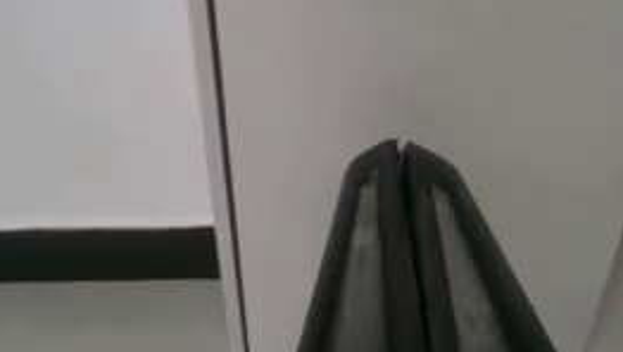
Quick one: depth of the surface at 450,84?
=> Estimated at 17.1in.
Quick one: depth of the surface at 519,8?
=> Estimated at 16.1in.
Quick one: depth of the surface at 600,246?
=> Estimated at 20.4in.
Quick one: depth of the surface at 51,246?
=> Estimated at 33.9in.
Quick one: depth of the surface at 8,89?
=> Estimated at 30.0in.
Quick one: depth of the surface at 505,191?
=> Estimated at 19.0in.
